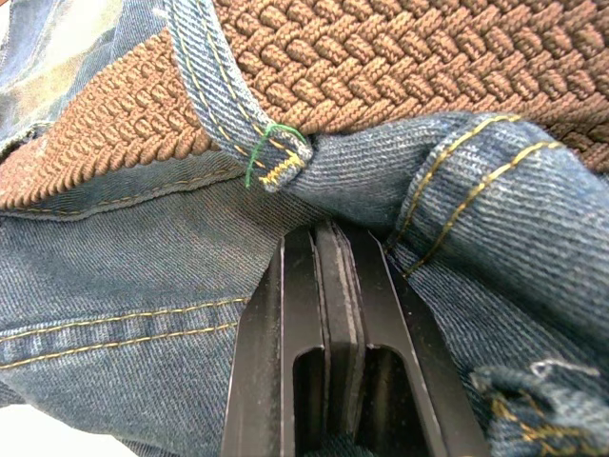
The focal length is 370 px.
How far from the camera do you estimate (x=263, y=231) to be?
99mm

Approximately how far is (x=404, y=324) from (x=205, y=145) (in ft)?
0.176

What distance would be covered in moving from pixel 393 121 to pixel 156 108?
0.169ft

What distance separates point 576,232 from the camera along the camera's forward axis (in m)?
0.053

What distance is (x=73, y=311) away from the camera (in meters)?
0.097

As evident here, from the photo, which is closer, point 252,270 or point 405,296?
point 405,296

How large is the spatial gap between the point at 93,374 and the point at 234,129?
0.214 feet

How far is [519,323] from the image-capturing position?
0.066m

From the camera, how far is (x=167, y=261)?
10.5 centimetres

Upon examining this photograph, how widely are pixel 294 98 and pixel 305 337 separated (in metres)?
0.044

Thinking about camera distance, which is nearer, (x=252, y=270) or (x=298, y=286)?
(x=298, y=286)

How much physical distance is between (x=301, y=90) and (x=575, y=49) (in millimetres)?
48

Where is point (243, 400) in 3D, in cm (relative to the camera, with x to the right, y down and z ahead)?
(-0.9, 2.5, 5.3)

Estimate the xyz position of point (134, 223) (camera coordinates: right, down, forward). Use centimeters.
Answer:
(-5.1, 0.0, 11.2)

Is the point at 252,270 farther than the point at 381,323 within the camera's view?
Yes

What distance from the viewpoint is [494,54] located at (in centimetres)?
7.0

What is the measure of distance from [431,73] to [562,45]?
22 millimetres

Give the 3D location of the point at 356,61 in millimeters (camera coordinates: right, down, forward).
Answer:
(10, -31, 71)

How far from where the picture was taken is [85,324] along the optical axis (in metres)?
0.092

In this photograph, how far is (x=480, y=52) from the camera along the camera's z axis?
7.0 centimetres

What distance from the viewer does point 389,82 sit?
0.069 metres
